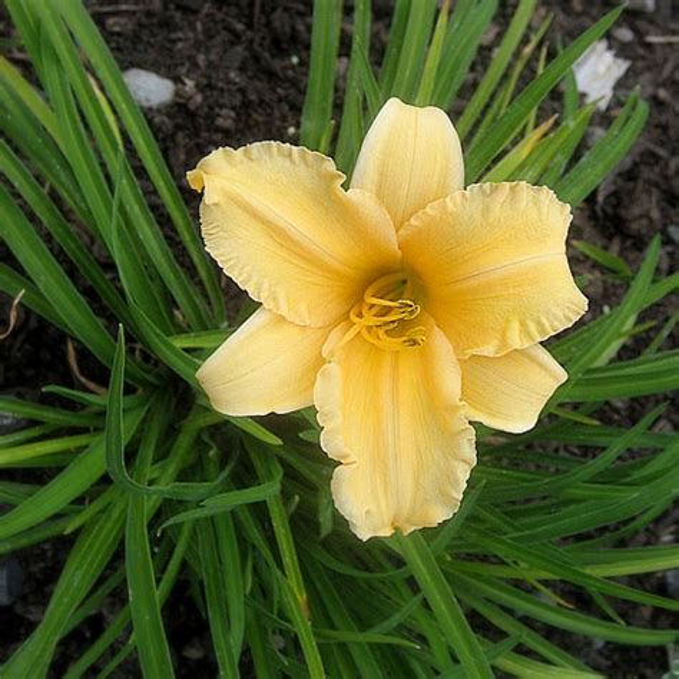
Can the hand, opened 0.05m, get around the daylily flower? (Y/N) N.
Can the hand, opened 0.078m, get around the flower petal at (394, 433)? (Y/N) Y.
What depth does the camera see the daylily flower at (metres)? Leave out the unit. 0.452
